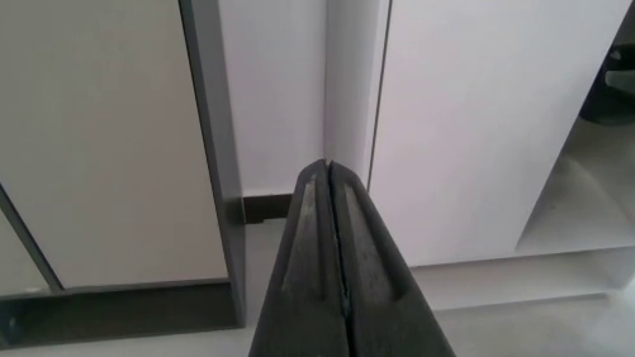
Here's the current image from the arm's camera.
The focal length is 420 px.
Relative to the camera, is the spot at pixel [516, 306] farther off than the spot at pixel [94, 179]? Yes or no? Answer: yes
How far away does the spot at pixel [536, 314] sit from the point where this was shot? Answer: 748 millimetres from the camera.
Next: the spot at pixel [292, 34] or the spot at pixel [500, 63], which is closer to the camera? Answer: The spot at pixel [500, 63], I think.
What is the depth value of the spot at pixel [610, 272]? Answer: 759 millimetres, roughly.
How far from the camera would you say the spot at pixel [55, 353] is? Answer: The depth is 631 millimetres.
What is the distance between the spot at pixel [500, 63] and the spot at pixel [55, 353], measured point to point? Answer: Straight line: 760 millimetres.
